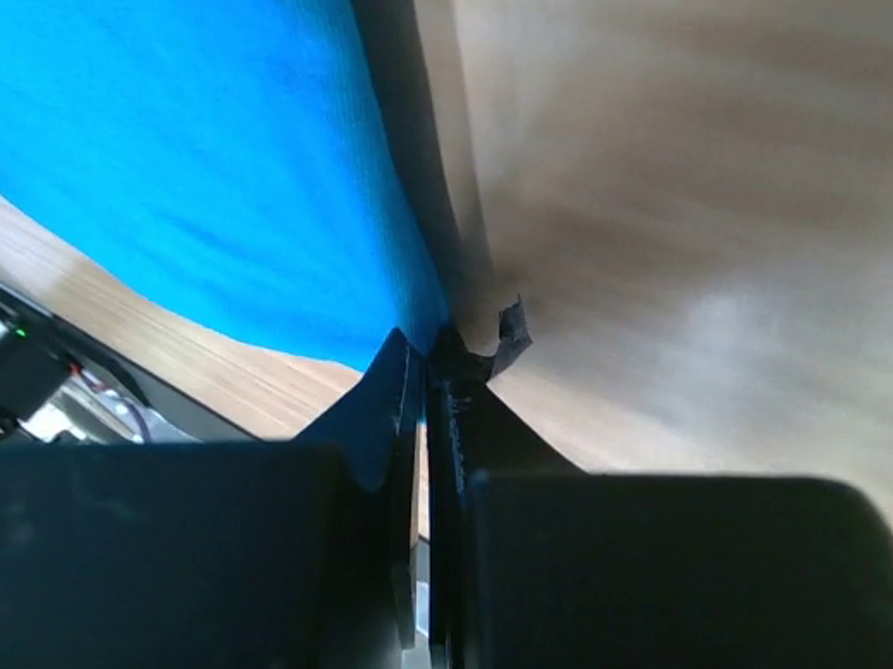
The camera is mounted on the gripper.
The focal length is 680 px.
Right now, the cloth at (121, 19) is nine centimetres from the gripper tips.
